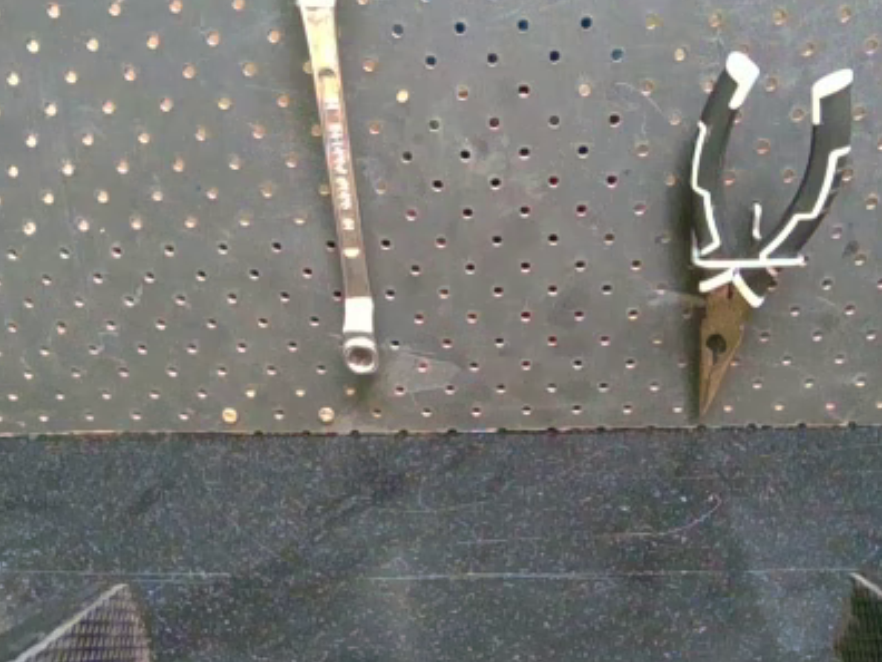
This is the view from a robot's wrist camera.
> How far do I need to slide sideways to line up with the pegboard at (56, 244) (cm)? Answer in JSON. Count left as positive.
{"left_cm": 21.4}
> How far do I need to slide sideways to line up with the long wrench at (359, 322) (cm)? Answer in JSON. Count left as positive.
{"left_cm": 6.7}
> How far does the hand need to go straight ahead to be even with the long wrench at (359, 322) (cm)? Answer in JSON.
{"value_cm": 23.2}
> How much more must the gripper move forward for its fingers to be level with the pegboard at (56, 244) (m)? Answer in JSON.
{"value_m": 0.246}
